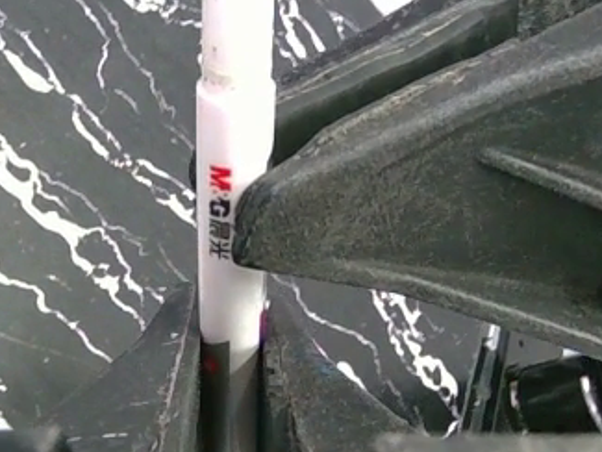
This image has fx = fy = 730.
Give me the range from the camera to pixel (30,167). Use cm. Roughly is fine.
32 centimeters

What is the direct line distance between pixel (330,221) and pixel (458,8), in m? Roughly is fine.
0.04 meters

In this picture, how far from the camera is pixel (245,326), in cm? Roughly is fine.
11 centimeters

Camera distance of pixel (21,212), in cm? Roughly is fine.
31 centimeters

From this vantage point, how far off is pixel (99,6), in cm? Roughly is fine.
39 centimeters

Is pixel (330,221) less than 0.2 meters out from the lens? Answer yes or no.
Yes

